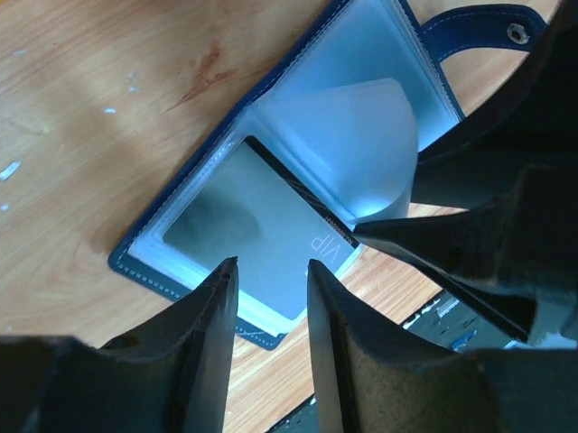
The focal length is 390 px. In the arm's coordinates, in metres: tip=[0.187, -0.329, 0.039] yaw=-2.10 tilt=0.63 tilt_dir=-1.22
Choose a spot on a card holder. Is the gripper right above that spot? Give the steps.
Card holder: pixel (298, 170)
Going straight down, the gripper lands at: (250, 242)
Offset right in the image: about 0.021 m
Offset up in the image: about 0.030 m
Image right, in the arm's axes = (cos(yaw), sin(yaw)) = (cos(-2.10), sin(-2.10)) = (-0.505, -0.863)
Image up, in the arm's axes = (-sin(yaw), cos(yaw)) = (0.863, -0.505)
Move = offset right * image right + offset up * image up = 0.021 * (-0.505, -0.863) + 0.030 * (0.863, -0.505) = (0.015, -0.033) m
Goal = tip + move = (0.187, -0.329) + (0.015, -0.033) = (0.202, -0.362) m
Length of the move = sqrt(0.015^2 + (-0.033)^2) = 0.036 m
Lined up (within 0.02 m)? 0.036 >= 0.02, so no
